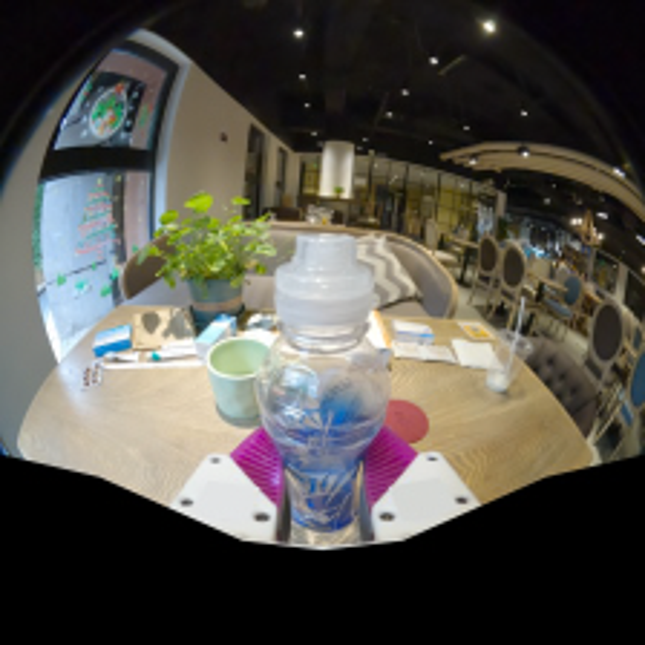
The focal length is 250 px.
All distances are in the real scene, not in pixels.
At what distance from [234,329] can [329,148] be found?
531.3cm

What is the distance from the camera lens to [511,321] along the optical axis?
2173 millimetres

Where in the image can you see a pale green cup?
(237, 375)

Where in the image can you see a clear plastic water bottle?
(323,390)

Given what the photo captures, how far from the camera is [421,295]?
4.471 ft

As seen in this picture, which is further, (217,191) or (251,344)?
(217,191)

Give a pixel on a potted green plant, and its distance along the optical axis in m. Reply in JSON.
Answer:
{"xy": [208, 254], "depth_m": 0.454}

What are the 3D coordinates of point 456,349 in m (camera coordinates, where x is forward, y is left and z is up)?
(0.549, -0.321, -0.070)

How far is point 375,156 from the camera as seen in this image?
16.080 ft

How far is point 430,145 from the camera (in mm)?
4486

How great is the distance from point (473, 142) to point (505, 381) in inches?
203.40

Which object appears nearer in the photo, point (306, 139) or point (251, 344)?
point (251, 344)

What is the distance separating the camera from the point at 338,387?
0.283 feet

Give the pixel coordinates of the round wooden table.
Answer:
(116, 418)

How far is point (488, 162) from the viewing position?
373.8cm

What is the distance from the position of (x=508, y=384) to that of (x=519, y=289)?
237.5cm

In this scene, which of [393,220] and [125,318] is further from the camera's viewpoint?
[393,220]

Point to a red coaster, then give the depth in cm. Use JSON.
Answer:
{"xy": [404, 421], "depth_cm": 34.5}

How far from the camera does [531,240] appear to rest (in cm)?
426.1

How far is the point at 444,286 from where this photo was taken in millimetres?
1185

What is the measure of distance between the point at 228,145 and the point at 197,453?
10.454 ft

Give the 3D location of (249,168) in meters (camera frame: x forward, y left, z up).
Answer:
(3.347, 1.197, 2.435)
